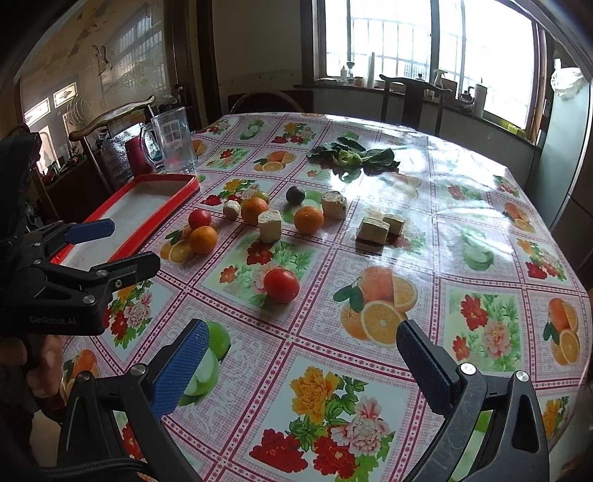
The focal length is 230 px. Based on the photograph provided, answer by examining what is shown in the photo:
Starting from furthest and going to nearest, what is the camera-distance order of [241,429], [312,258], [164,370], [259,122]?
[259,122] > [312,258] > [241,429] > [164,370]

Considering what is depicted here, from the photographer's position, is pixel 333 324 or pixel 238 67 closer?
pixel 333 324

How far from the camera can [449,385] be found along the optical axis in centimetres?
5.7

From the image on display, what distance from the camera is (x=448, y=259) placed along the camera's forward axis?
0.238 meters

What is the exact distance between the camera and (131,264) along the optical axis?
115mm

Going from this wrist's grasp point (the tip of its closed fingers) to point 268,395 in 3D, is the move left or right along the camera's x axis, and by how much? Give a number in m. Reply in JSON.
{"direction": "left", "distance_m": 0.027}

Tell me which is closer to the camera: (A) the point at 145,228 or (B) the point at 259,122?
(A) the point at 145,228

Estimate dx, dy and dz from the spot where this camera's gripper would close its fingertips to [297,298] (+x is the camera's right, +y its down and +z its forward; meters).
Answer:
(-0.006, 0.005, 0.085)

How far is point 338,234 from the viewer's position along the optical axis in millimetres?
278

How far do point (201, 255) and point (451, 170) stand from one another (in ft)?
1.554

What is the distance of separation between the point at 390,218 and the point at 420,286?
9.2 cm

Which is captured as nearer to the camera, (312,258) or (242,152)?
(312,258)

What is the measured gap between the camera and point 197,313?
204 mm

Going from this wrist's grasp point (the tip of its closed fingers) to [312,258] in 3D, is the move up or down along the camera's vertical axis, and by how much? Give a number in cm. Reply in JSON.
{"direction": "up", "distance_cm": 3.2}

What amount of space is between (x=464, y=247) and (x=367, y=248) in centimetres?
13.9

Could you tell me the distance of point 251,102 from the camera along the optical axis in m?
1.564

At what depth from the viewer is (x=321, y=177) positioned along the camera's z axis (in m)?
0.381

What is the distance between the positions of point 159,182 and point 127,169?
19.56 inches

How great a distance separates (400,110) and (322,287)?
1.478 meters

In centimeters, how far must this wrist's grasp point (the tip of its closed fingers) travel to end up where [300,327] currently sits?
7.0

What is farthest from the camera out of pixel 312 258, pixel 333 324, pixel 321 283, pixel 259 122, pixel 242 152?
pixel 259 122

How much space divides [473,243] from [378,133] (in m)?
0.350

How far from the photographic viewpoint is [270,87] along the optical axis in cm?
145.6

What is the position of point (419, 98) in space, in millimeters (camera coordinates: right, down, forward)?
(724, -966, 1025)

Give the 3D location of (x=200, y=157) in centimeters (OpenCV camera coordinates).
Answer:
(-25.4, -24.4, 48.9)

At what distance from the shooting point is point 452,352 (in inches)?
6.39

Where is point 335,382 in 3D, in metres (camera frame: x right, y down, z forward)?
(0.026, 0.099, 0.158)
